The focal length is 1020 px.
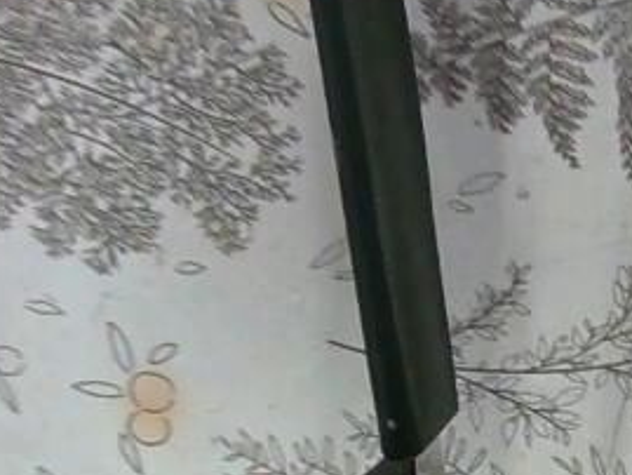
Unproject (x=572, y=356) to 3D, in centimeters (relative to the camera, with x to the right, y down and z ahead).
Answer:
(5.2, 2.4, 20.0)

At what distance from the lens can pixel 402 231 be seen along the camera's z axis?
0.13 meters

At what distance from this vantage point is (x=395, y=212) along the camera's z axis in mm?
127

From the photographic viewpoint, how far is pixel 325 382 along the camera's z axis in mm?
215

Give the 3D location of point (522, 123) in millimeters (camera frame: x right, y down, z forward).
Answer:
(40, -22, 197)

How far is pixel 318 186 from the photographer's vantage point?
210 mm

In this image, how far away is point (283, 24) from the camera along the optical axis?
0.21 meters

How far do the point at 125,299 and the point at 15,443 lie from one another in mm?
42

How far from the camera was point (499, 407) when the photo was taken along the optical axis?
20.6 centimetres

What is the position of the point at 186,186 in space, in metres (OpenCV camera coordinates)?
(-0.024, -0.010, 0.217)

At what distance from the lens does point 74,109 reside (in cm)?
22.1

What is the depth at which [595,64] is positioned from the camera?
7.55 inches

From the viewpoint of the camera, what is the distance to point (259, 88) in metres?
0.21
